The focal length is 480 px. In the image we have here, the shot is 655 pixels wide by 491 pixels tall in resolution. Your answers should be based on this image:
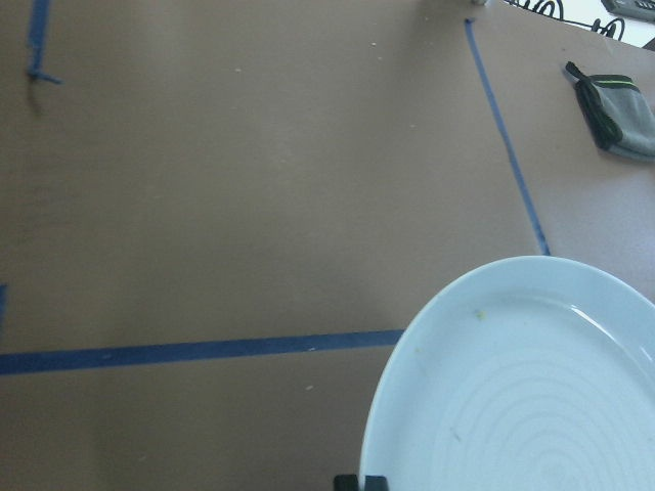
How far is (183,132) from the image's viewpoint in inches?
12.63

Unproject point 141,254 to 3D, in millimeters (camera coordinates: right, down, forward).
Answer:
(-108, 3, 276)

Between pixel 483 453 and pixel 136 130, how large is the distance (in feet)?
0.89

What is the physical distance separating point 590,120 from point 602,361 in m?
0.41

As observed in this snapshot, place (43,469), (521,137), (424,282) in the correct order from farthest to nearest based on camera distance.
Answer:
(521,137), (424,282), (43,469)

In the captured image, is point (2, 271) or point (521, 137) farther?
point (521, 137)

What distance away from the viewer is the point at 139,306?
0.26 metres

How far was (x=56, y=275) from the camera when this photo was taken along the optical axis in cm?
25.3

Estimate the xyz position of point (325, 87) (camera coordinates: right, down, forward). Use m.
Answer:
(-0.002, -0.133, 0.393)

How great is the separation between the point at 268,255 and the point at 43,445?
15.5 centimetres

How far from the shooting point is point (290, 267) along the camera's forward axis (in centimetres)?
31.0

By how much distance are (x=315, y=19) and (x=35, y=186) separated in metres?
0.28

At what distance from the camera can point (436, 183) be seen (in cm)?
39.7

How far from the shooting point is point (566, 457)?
19.9 cm

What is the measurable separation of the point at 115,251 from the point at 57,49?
14.8 centimetres

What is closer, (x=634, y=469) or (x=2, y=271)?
(x=634, y=469)

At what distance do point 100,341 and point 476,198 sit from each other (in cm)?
30.7

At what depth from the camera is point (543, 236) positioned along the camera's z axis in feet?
1.39

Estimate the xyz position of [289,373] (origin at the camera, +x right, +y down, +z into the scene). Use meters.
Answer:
(-0.023, 0.074, 0.280)

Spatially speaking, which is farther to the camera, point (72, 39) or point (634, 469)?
point (72, 39)

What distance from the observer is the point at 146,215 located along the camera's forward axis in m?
0.29

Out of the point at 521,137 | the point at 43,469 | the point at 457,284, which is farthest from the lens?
the point at 521,137

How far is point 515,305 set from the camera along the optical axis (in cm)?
21.3
